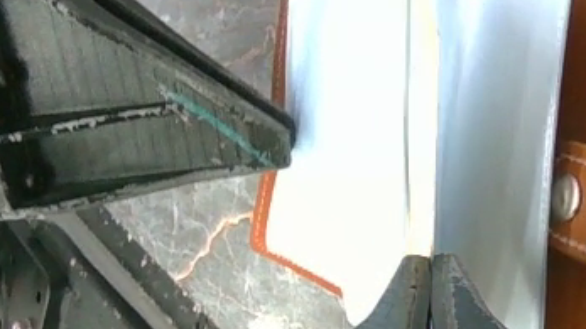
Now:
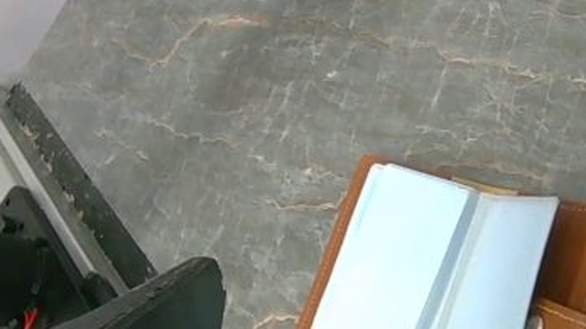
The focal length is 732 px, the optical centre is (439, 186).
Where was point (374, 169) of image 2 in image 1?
out of view
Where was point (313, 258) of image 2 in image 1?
hidden
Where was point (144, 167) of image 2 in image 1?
hidden
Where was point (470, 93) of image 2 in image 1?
out of view
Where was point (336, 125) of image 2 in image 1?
out of view
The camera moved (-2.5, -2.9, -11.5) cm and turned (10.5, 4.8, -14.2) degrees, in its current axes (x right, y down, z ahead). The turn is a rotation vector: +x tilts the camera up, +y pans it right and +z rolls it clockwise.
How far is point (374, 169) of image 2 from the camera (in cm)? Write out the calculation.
Same point in image 1: out of view, so can't triangulate
Depth by eye ≈ 35.9 cm
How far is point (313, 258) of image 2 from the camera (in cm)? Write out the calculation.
Same point in image 1: hidden, so can't triangulate
Depth by eye ≈ 37.8 cm
